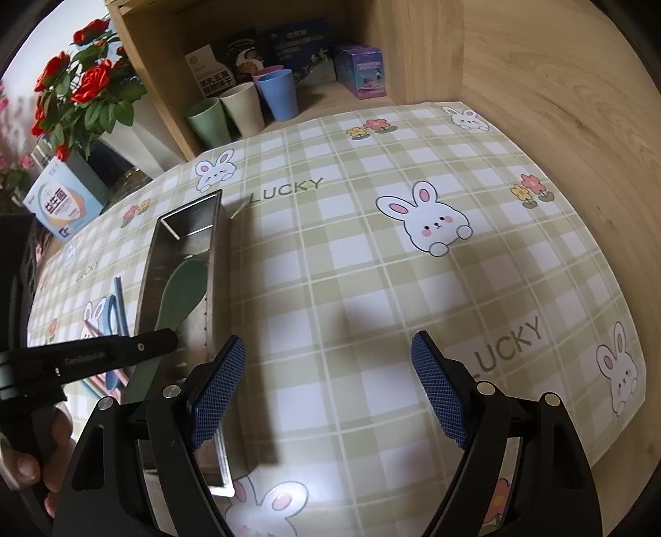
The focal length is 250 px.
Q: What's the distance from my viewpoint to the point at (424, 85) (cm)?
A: Approximately 35.3 cm.
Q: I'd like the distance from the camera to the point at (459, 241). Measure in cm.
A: Depth: 21.9 cm.
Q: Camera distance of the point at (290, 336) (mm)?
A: That's 201 mm.
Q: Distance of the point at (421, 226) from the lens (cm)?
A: It's roughly 23.4 cm from the lens.
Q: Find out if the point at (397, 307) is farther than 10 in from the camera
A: No.
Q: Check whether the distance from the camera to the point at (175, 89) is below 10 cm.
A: No.
